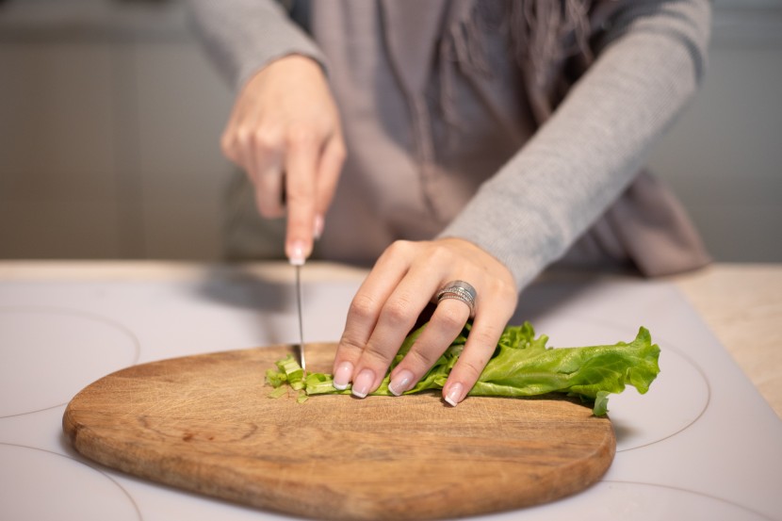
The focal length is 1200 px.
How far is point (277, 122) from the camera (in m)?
0.872
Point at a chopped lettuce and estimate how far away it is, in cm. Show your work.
Pixel: (515, 367)
Edges: (267, 376), (657, 365)
Span in pixels = sqrt((657 - 267)**2 + (376 - 365)**2) = 390 px
Physical span ~ 24.0 cm
Depth = focal length * physical span / span in pixels = 1200 * 24.0 / 390 = 73.8 cm
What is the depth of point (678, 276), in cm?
105.7
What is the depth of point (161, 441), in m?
0.670
